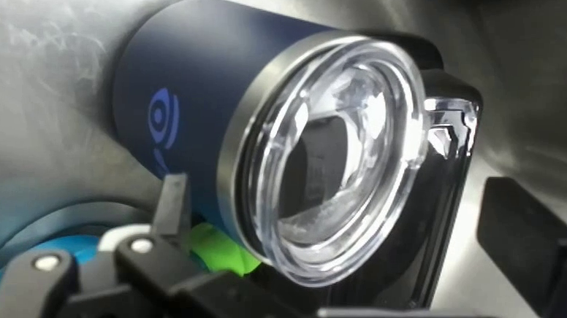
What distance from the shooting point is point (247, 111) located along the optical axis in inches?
6.29

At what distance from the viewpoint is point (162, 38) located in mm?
205

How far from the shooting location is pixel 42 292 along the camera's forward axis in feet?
0.314

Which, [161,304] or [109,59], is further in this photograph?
[109,59]

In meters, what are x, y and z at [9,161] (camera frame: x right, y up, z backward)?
(-0.112, -0.001, -0.211)

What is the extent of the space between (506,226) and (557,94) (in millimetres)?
252

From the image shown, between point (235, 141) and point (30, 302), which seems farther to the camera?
point (235, 141)

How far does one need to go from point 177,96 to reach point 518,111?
31.0 cm

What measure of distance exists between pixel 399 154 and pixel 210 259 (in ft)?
0.308

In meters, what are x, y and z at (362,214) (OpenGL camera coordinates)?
(0.030, -0.021, -0.208)

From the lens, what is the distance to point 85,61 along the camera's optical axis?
0.714 feet

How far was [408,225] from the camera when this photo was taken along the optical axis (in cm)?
32.6

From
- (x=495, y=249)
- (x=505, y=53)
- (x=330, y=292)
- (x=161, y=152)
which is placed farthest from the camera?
(x=505, y=53)

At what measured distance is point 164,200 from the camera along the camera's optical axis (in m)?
0.137

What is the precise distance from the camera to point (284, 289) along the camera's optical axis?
0.984 ft

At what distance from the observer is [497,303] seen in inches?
17.91
